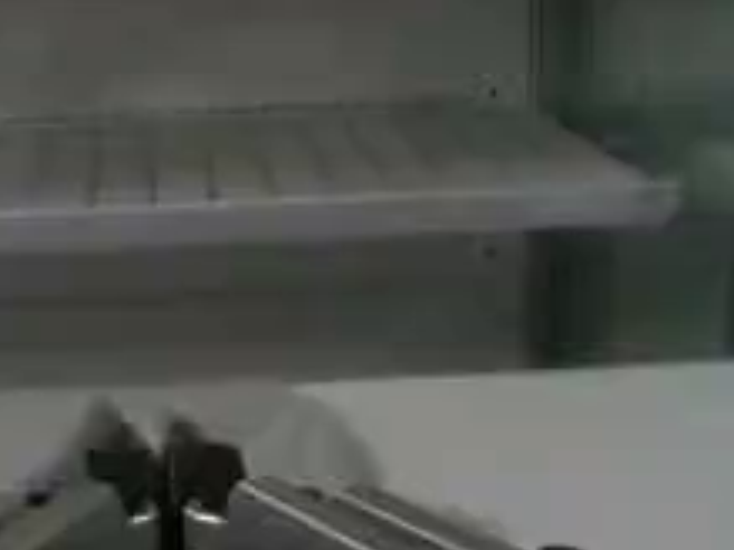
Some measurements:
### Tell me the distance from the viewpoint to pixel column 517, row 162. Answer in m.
1.160 m or so.

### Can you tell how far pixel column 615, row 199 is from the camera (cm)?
Pixel column 615, row 199 sits about 108.3 cm away.

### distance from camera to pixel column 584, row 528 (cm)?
Maybe 39.9 cm.

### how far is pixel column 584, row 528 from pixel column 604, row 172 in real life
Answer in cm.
It's about 76.9 cm.

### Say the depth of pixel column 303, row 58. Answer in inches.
I'd estimate 53.5 in.

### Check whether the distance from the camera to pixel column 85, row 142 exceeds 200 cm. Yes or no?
No.

